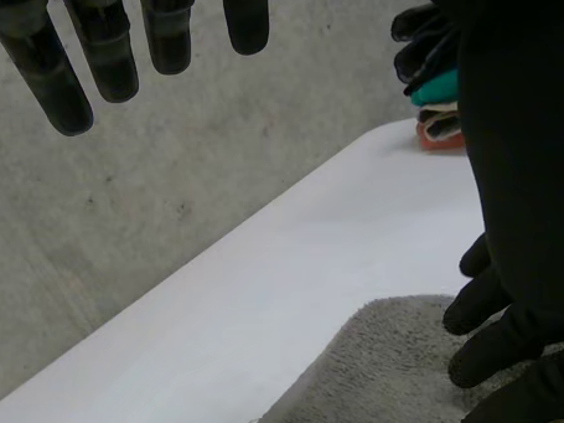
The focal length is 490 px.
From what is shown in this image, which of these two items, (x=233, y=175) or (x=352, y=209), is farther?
(x=233, y=175)

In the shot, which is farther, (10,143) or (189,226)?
(189,226)

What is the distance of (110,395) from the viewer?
0.457m

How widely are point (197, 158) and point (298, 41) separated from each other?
0.296 m

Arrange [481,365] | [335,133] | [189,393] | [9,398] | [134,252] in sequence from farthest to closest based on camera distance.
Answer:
[335,133]
[134,252]
[9,398]
[189,393]
[481,365]

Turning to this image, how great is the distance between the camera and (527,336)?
0.193 meters

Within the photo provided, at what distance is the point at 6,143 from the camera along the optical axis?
59.9 centimetres

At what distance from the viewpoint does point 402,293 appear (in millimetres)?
398

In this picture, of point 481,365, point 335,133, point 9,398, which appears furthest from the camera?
point 335,133

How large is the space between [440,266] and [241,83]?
1.683 ft

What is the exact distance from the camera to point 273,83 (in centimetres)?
84.8

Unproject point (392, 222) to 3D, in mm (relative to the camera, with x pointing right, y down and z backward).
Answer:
(118, 13, -529)

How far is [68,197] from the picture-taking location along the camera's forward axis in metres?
0.642

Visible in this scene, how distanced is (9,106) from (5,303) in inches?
9.74

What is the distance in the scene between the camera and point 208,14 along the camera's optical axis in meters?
0.777

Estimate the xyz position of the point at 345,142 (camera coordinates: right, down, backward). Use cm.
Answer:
(12.0, -13.1, -94.6)

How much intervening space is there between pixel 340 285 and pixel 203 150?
0.395m

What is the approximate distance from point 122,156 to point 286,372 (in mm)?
443

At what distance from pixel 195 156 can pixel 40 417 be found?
0.422 m

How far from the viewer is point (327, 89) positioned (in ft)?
3.026

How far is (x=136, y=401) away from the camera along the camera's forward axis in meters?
0.424

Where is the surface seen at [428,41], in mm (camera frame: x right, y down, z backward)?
(175, -203, -604)
